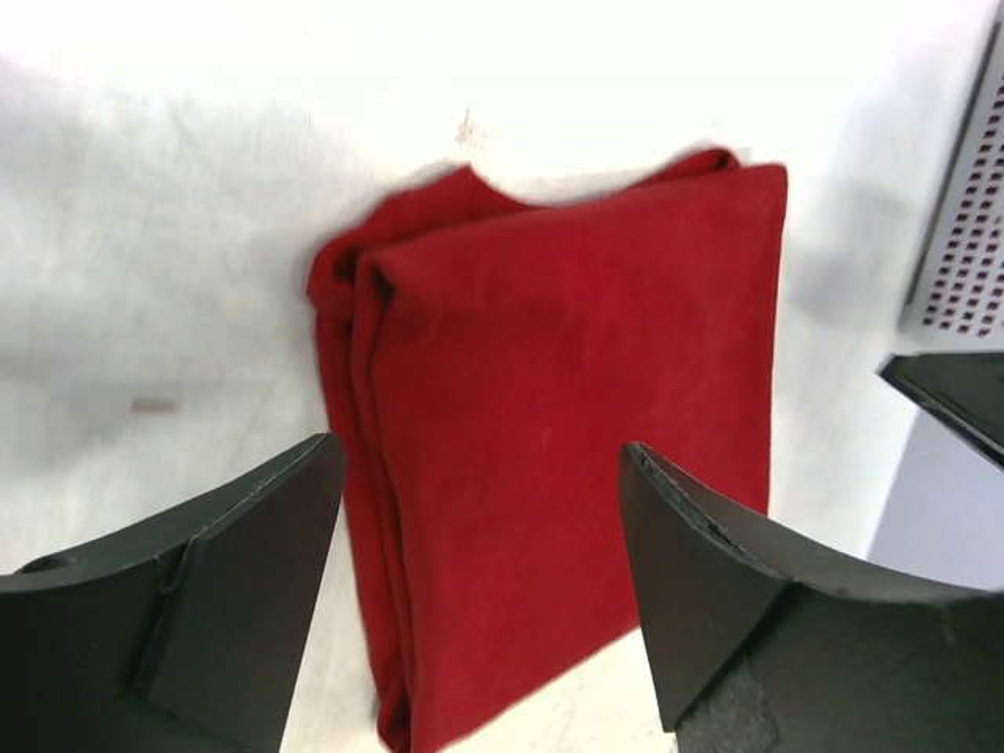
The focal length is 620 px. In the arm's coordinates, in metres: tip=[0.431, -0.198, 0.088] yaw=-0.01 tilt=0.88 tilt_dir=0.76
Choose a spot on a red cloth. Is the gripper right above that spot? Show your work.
Red cloth: at (504, 338)
Going straight down, the gripper lands at: (363, 393)
Gap right in the image ~ 0.048 m
Gap up in the image ~ 0.011 m
Image right, in the arm's axes = (cos(yaw), sin(yaw)) = (cos(-0.01), sin(-0.01)) = (1.000, -0.010)
Image up, in the arm's axes = (-sin(yaw), cos(yaw)) = (0.010, 1.000)
Move = gap right * image right + gap up * image up = 0.048 * (1.000, -0.010) + 0.011 * (0.010, 1.000) = (0.048, 0.011) m
New position = tip + move = (0.431, -0.198) + (0.048, 0.011) = (0.479, -0.187) m
Distance to move = sqrt(0.048**2 + 0.011**2) = 0.049 m
Lined up (within 0.02 m)? 0.049 >= 0.02, so no
